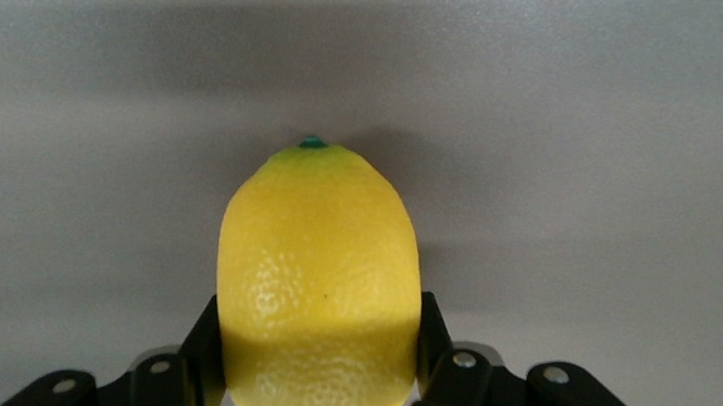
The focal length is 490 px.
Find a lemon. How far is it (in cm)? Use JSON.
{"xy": [320, 292], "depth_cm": 12.2}
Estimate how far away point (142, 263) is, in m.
0.170
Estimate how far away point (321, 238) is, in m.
0.127
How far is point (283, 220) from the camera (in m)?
0.129
